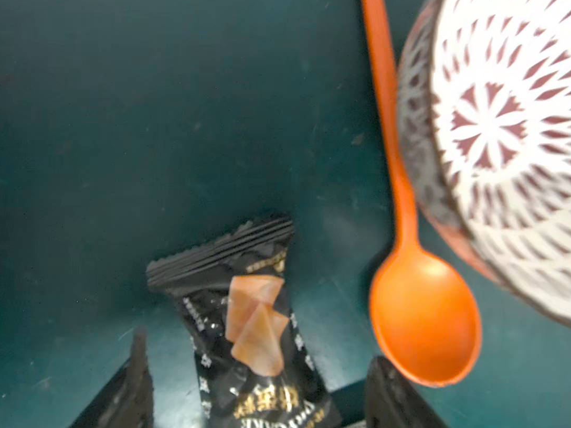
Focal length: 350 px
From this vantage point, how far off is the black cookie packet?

12.1 centimetres, roughly.

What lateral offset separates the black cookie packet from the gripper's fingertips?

Roughly 0.3 centimetres to the left.

